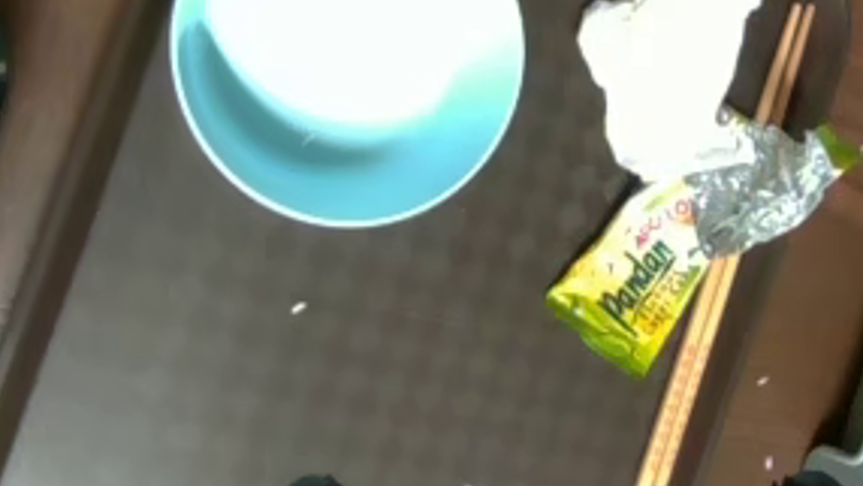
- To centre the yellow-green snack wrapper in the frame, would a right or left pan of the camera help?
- Right.
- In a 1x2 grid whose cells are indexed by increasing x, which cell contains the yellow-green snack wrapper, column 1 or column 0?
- Column 1.
